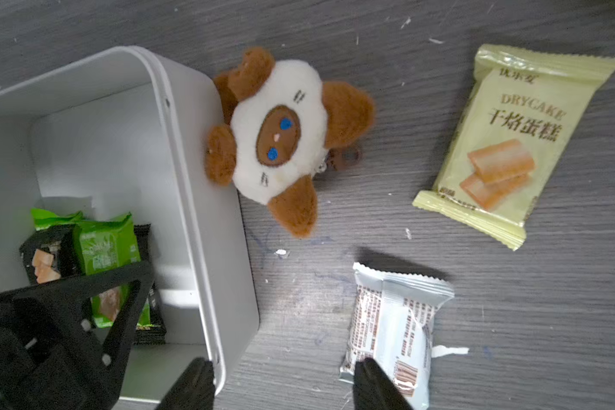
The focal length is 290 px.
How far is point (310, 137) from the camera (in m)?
0.145
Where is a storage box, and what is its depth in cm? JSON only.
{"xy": [194, 168], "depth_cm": 15.2}
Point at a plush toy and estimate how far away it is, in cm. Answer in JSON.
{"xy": [275, 137], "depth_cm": 14.9}
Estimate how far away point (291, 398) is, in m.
0.218
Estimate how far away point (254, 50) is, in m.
0.152
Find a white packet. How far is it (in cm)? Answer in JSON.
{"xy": [396, 330], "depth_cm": 16.8}
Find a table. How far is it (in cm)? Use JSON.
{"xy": [337, 11], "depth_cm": 16.5}
